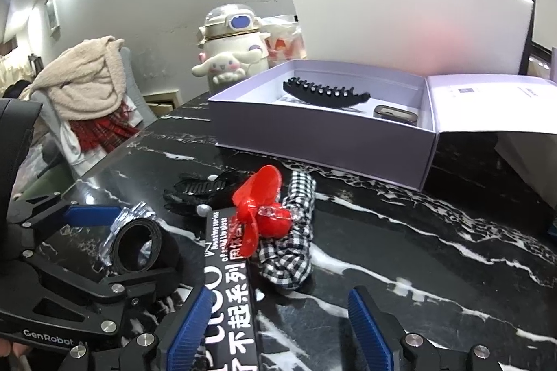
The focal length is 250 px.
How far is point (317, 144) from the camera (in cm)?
21.3
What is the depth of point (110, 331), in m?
0.079
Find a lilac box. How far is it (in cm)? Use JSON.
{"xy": [254, 116], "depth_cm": 22.1}
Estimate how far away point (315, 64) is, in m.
0.348
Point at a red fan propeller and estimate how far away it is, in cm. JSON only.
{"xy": [261, 215], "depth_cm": 12.6}
